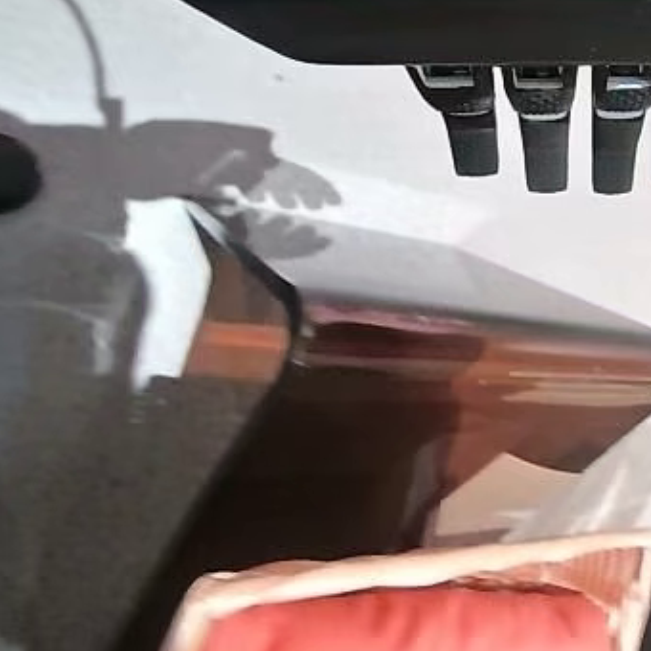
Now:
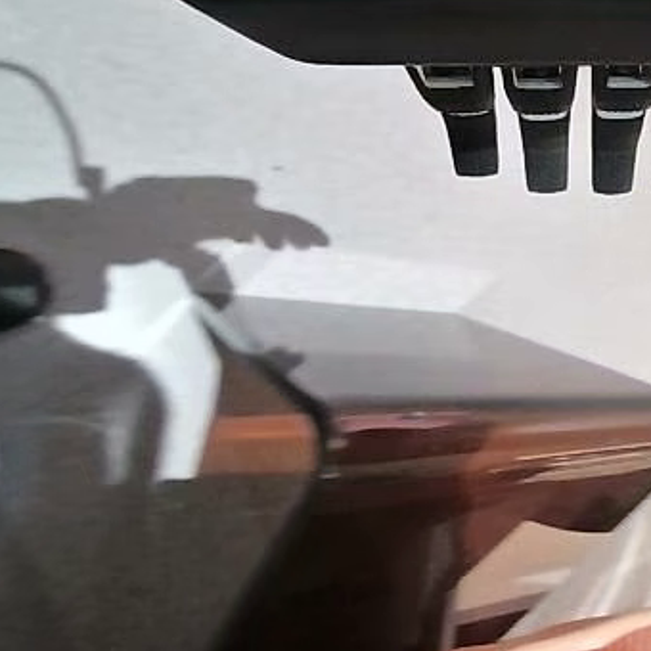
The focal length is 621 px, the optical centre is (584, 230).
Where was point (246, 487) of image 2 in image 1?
[230, 393]
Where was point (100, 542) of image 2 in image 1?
[81, 431]
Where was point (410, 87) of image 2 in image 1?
hidden
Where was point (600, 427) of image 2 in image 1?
[588, 354]
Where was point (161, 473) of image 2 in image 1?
[146, 370]
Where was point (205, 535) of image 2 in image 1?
[187, 435]
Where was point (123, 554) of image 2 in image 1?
[104, 445]
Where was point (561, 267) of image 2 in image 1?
[565, 210]
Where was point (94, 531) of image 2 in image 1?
[76, 419]
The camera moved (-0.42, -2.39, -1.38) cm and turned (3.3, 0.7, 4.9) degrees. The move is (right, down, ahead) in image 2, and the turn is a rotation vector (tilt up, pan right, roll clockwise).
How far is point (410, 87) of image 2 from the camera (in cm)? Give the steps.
Match in image 1: hidden, so can't triangulate
Depth by eye ≈ 68.0 cm
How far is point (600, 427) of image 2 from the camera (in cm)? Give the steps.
Match in image 1: (588, 354)
Lens distortion: small
Corrected for the turn = (588, 354) rotated by (-3.3, -0.7, -4.9) degrees = (593, 391)
Parallax in y = 391 − 427 = -36 px
Pixels from centre = 391 − 230 = 161 px
Depth = (focal length × move down − pixels from centre × move ahead) / parallax = (621 × (-2.39) − 161 × (-1.38)) / (-36) = (-1484.19 − (-222.18)) / (-36) = -1262.01 / (-36) = 35.1 cm
